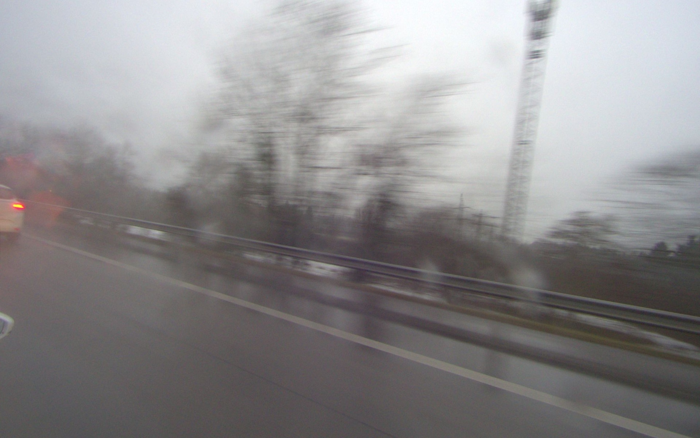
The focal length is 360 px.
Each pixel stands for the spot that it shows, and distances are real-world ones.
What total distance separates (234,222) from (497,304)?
12.7 meters

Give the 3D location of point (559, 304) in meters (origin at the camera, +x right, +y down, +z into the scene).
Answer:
(4.36, 1.52, 7.56)

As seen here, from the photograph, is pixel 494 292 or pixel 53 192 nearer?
pixel 494 292

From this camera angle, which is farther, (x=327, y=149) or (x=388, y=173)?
(x=388, y=173)

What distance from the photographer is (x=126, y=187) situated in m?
27.3

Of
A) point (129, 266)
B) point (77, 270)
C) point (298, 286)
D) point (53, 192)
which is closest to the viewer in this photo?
point (77, 270)

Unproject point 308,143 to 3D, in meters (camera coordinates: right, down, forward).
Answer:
(-2.28, -4.37, 19.32)

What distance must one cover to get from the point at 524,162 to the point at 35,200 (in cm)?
1384

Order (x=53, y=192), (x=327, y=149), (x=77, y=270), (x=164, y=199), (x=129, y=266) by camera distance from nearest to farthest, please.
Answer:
(x=77, y=270)
(x=129, y=266)
(x=53, y=192)
(x=327, y=149)
(x=164, y=199)

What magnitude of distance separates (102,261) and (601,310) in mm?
11164

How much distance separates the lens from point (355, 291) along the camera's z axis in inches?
372

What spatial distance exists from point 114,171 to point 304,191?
24980mm

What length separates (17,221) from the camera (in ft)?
28.5

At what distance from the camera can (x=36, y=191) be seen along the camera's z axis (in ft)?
29.1

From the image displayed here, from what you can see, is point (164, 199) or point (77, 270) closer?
point (77, 270)

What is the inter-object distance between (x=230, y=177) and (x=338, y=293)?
38.1 ft

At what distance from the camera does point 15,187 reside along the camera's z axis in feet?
28.6

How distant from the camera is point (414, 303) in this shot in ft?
28.4

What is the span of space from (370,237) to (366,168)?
3077 mm

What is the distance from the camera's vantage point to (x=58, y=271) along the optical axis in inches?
318

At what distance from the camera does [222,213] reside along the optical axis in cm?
1921

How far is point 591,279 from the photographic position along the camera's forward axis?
10.4 metres

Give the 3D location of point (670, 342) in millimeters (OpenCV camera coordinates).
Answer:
(8728, 2994, 9854)
